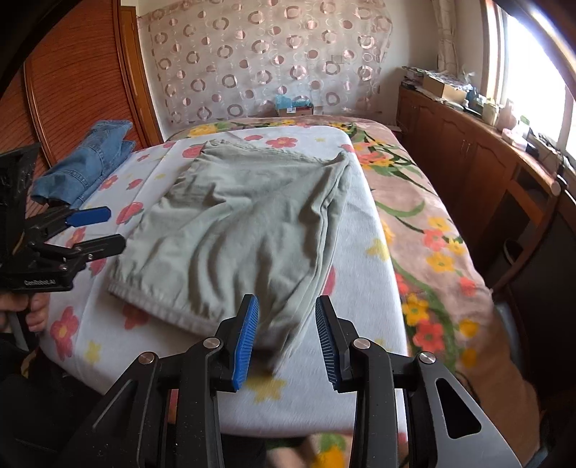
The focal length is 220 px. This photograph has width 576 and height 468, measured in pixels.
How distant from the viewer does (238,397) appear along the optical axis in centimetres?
12.3

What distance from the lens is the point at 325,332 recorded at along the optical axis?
91 millimetres

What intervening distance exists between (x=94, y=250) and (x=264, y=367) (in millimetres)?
166

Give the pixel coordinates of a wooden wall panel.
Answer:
(83,79)

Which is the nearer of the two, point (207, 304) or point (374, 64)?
point (207, 304)

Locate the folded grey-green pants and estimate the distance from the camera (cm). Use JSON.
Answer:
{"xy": [245, 220], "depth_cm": 23.3}

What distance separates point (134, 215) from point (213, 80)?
204.7 cm

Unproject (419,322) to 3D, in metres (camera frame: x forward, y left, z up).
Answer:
(0.397, -0.282, -0.155)

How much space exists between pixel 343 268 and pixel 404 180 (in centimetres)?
72.8

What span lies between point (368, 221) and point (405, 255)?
357 mm

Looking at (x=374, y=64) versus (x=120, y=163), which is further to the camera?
(x=374, y=64)

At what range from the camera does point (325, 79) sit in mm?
1558

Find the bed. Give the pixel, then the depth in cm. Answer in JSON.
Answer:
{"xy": [306, 408], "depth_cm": 11.7}

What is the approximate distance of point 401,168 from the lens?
2.642 ft

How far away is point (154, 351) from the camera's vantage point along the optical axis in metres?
0.145

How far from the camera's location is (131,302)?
16.6cm

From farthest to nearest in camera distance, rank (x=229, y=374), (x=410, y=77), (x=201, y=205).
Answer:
(x=410, y=77) → (x=201, y=205) → (x=229, y=374)

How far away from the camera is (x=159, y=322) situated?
16.3cm

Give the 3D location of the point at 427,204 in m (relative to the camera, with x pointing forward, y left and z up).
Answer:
(0.641, -0.480, 0.145)

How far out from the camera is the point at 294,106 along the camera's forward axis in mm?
1653
